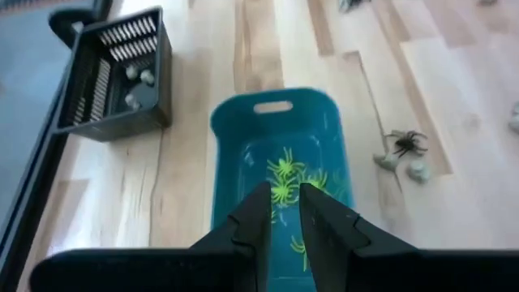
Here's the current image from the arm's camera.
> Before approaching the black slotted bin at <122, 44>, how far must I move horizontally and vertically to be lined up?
194 mm to the left, 67 mm up.
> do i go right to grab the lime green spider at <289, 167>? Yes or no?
Yes.
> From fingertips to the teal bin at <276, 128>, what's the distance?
Around 144 mm.
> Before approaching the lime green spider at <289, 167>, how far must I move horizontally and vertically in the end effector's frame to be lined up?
14 mm to the right, 42 mm down.
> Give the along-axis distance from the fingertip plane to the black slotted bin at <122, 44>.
Around 269 mm.
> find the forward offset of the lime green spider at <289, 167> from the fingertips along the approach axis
Around 122 mm.
